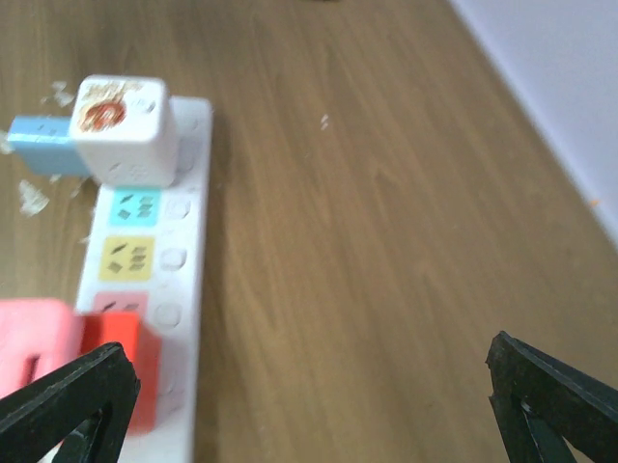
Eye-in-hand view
1. Would moving right or moving left take the gripper toward the blue plug?
left
2. Is the pink block near (x=42, y=332) situated farther than 30 centimetres from the tips of the gripper's fingers, straight-line?
no
3. To be placed on the pink block near (x=42, y=332), does the blue plug have to go down or up in the frame?
down
4. Would getting the pink block near (x=42, y=332) to the blue plug involve moving it closer to the camera or farther from the camera?
farther
